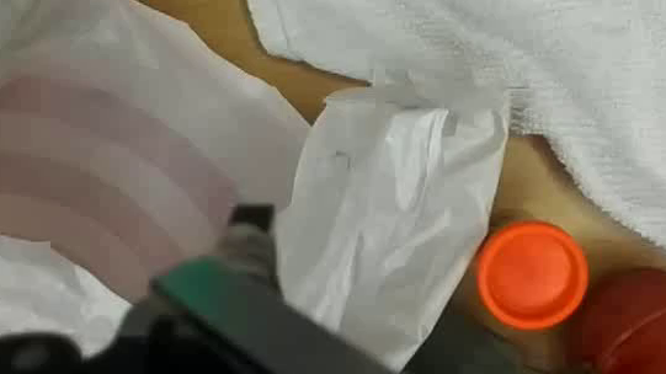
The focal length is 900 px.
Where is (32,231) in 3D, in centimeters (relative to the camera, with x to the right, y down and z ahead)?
(-16.0, 2.3, 48.9)

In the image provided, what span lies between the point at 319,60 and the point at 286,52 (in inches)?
0.69

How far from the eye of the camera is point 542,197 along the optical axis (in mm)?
473

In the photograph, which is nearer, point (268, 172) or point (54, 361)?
point (54, 361)

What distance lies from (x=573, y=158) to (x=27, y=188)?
28.4 cm

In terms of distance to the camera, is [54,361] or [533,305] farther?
[533,305]

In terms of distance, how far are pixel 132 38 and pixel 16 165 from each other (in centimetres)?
9.0

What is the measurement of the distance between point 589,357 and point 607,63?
0.484 ft

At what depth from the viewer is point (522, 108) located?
45.9 centimetres

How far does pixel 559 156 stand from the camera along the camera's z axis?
466mm

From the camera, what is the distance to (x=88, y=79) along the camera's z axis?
1.527ft

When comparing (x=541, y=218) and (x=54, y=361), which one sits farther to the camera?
(x=541, y=218)

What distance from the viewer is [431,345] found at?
0.475 m

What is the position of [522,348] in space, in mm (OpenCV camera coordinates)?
(99, 84, 479)

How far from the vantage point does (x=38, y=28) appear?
0.452 metres

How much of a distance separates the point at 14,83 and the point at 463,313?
0.262m

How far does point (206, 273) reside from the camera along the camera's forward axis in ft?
0.395

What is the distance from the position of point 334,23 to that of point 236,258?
1.087 ft

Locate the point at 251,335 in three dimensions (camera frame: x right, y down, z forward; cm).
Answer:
(-0.9, 1.7, 10.3)

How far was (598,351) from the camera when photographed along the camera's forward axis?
448 mm

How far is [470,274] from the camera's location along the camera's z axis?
18.61 inches
